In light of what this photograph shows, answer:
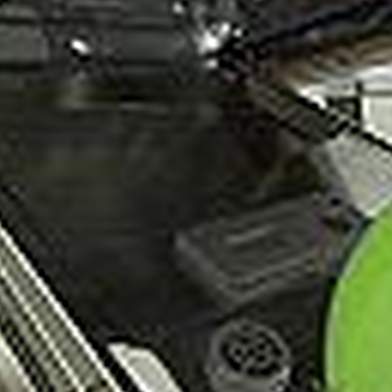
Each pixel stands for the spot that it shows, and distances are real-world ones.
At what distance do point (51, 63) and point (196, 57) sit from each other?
28.0 centimetres

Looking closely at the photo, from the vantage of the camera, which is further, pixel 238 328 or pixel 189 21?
pixel 189 21

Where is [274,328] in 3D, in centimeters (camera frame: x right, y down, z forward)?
(5.5, 9.2, 38.0)

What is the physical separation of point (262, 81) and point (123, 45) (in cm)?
24.4

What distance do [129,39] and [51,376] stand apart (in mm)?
679

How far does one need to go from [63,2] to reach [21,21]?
81 mm

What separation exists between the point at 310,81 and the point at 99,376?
693 mm

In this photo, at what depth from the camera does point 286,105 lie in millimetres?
897

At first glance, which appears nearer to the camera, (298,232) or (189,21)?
(298,232)

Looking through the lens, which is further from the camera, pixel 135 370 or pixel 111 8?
pixel 111 8

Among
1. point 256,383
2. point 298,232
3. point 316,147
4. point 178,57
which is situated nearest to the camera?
point 256,383

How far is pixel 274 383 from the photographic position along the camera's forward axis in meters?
0.327

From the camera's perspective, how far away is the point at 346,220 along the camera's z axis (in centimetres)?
53.1

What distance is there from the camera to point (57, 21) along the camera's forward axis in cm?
86.7

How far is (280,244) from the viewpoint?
0.480 metres

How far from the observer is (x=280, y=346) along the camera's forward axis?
34.7cm

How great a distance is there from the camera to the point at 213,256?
1.481 ft

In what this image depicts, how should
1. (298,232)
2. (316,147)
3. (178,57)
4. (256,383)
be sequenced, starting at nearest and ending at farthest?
1. (256,383)
2. (298,232)
3. (316,147)
4. (178,57)

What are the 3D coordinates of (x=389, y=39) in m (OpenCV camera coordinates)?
(0.285, -0.232, 0.781)

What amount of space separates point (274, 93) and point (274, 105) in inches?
1.07

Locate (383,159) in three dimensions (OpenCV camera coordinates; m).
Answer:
(0.260, -0.050, 0.741)

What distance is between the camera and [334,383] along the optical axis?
13.0 centimetres

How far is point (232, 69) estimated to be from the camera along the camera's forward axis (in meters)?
1.000
